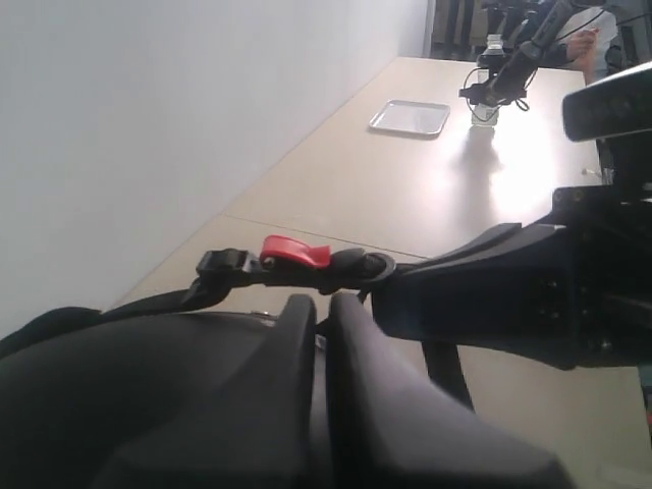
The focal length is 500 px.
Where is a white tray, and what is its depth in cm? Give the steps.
Location: (401, 116)
Edges: (377, 114), (444, 121)
Size in the image = √((444 - 377)² + (121 - 114)²) = 67 px
True size ≈ 13.5 cm
Distance = focal length · true size / size in the image = 500 · 13.5 / 67 = 100.7 cm
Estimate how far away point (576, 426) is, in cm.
42.5
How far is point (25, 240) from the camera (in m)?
0.448
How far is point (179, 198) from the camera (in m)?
0.630
